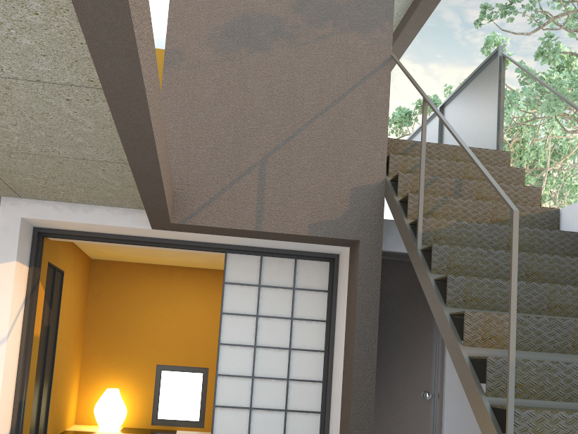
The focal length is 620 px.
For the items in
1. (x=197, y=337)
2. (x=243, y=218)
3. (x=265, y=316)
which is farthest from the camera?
(x=197, y=337)

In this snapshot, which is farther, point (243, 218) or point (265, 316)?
point (265, 316)

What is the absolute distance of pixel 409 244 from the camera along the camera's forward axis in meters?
4.12

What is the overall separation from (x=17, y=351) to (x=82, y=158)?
202 centimetres

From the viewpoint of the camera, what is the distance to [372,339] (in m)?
4.57

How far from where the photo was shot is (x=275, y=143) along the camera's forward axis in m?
4.78

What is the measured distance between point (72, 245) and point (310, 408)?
3181mm

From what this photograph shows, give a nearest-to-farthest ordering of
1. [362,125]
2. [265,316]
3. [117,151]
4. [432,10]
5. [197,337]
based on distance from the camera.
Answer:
[117,151] < [362,125] < [265,316] < [432,10] < [197,337]

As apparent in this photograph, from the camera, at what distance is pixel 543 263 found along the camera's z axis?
12.7 feet

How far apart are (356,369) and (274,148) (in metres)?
1.76

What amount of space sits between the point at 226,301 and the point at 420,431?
192 cm

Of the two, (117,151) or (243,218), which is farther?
(243,218)

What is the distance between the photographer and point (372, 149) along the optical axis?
4.88 meters

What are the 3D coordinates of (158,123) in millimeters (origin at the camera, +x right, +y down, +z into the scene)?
(-605, -429, 2933)

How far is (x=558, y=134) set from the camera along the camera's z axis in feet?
37.1

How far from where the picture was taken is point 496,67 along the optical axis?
5867 mm

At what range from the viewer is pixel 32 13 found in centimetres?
210

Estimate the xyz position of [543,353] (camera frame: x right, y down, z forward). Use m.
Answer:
(1.32, 0.71, 3.21)

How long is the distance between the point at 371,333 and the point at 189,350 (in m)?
3.74

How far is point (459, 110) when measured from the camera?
21.7 feet

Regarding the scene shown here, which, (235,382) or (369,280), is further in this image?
(235,382)

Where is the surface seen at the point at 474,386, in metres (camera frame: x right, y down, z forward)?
(0.89, 0.81, 2.93)

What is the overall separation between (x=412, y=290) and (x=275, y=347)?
124 cm
